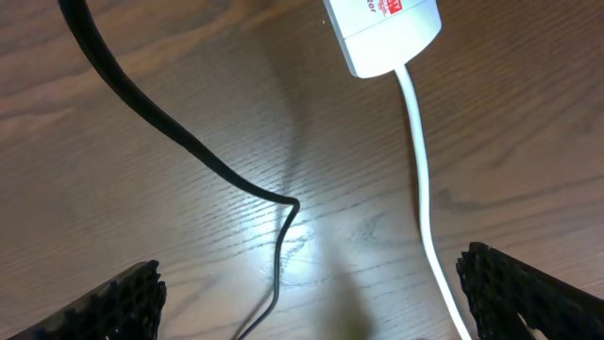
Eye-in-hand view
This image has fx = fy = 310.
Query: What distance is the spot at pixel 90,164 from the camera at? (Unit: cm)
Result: around 24.2 cm
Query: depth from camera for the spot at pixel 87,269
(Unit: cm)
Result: around 27.6 cm
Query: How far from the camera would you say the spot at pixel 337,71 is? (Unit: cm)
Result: around 22.5 cm
